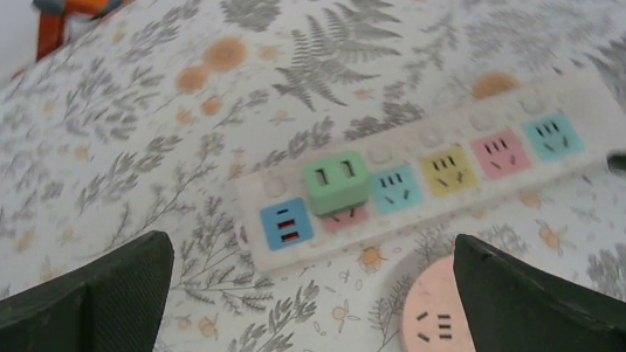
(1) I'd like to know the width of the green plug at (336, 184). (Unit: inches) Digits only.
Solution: 1.6
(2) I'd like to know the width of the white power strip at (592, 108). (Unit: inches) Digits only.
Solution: 3.1
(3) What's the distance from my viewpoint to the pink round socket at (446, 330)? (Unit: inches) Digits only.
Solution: 11.9
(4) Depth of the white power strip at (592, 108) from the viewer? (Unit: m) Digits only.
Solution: 0.347
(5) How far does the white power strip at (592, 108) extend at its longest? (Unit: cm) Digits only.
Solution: 29.8
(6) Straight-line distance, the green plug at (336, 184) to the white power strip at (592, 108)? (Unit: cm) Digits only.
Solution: 21.3
